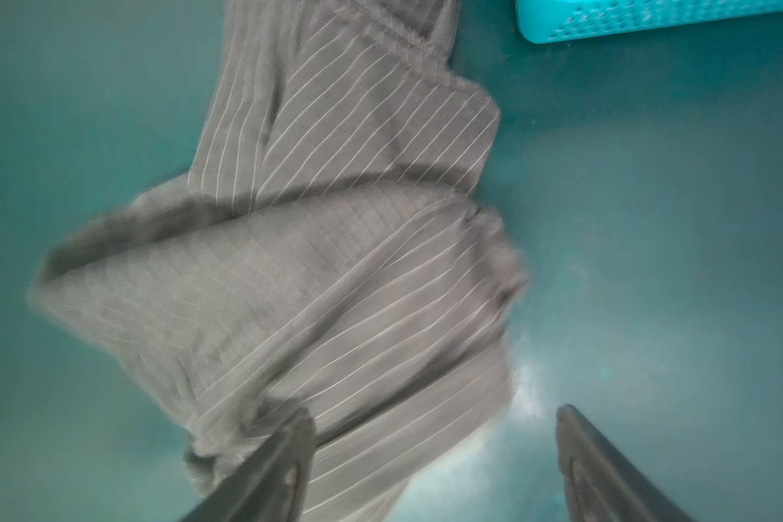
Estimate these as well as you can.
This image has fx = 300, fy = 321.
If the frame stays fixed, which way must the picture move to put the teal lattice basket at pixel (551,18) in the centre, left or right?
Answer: left
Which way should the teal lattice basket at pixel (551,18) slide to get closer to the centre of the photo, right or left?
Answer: left
